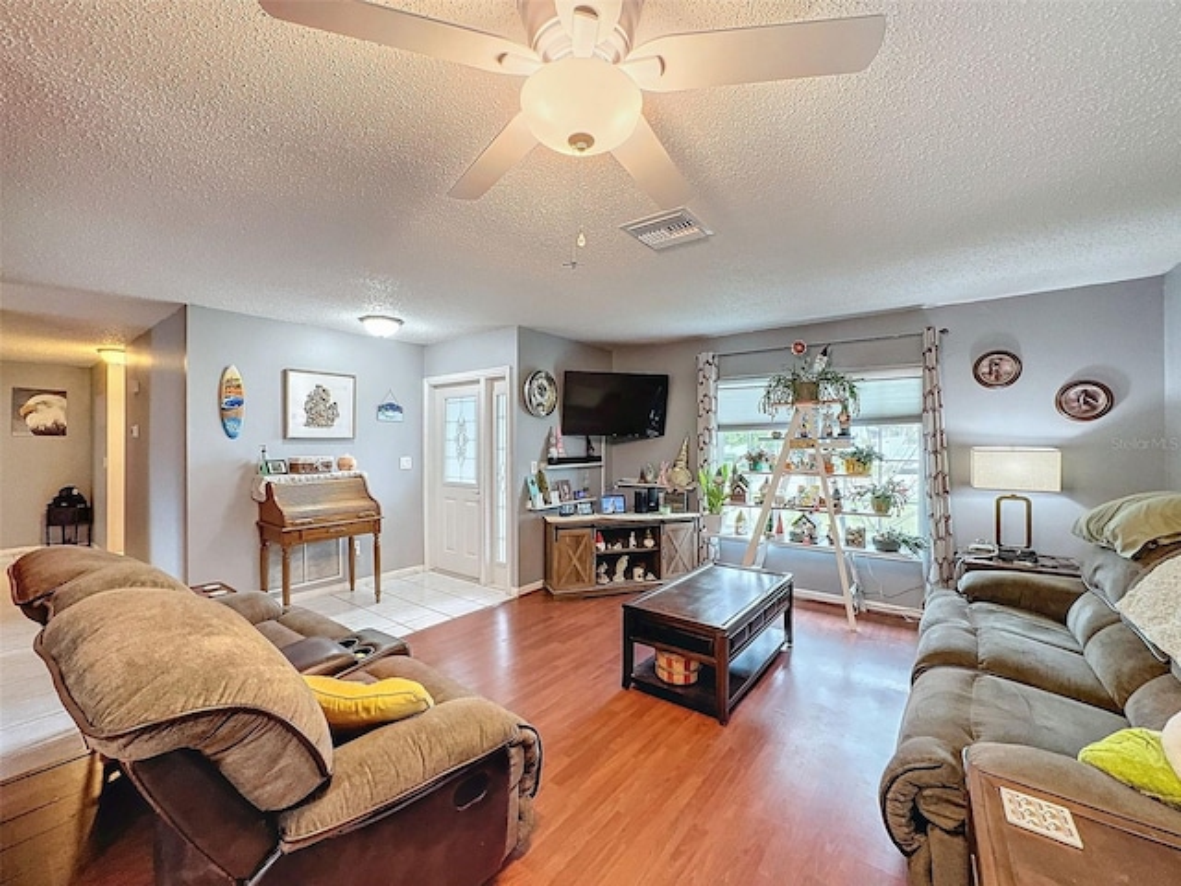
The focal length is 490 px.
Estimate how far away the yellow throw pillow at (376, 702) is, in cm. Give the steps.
Edge pixels: (315, 699), (434, 703)
Actual span ≈ 32.9 cm
Span in pixels = √((434 - 315)² + (703 - 699)²) = 119 px
Distance from the camera = focal length · actual span / span in pixels = 490 · 32.9 / 119 = 135.5 cm
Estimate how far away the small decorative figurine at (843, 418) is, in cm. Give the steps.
Edge pixels: (845, 402), (843, 438)
Actual span ≈ 29.3 cm
Span in pixels = √((845 - 843)² + (438 - 402)²) = 36 px
Distance from the camera = focal length · actual span / span in pixels = 490 · 29.3 / 36 = 398.8 cm
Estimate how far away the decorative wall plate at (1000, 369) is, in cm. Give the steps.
Edge pixels: (972, 369), (1022, 369)
Actual span ≈ 37.5 cm
Span in pixels = 1022 - 972 = 50 px
Distance from the camera = focal length · actual span / span in pixels = 490 · 37.5 / 50 = 367.5 cm
